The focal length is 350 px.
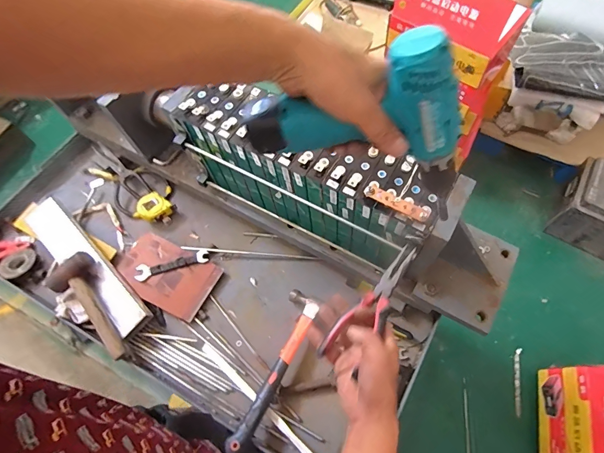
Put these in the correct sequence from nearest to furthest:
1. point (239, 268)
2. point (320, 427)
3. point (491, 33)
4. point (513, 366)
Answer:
point (320, 427) < point (239, 268) < point (491, 33) < point (513, 366)

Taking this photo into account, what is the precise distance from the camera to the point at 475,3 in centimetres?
97.8

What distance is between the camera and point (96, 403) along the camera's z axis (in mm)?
323

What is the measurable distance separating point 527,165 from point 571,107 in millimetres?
321

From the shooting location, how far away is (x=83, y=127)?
92.3cm

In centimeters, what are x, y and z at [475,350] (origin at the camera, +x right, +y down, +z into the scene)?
(69.4, 49.9, 133.4)

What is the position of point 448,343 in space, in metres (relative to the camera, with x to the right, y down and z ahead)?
(0.597, 0.475, 1.369)

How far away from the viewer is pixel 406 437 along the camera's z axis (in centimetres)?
134.9

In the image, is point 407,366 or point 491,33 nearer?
point 407,366

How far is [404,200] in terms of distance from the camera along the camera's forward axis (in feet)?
1.796

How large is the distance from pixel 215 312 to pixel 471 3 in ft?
3.551

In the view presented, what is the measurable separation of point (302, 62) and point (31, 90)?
187 millimetres

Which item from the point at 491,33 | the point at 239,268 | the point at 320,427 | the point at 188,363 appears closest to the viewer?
the point at 320,427

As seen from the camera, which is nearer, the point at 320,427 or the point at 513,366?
the point at 320,427

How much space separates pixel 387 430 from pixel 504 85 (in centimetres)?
171.3

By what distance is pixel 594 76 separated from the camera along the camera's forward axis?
1.335 metres

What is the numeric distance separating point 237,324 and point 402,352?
1.185 ft

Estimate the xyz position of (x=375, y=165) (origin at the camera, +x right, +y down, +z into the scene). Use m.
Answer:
(0.128, -0.102, 0.596)

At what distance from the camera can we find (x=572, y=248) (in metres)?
1.481

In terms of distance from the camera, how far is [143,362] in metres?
0.770

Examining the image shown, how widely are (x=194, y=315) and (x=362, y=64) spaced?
26.24 inches

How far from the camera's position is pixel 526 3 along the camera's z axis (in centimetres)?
110.0

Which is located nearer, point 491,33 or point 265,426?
point 265,426
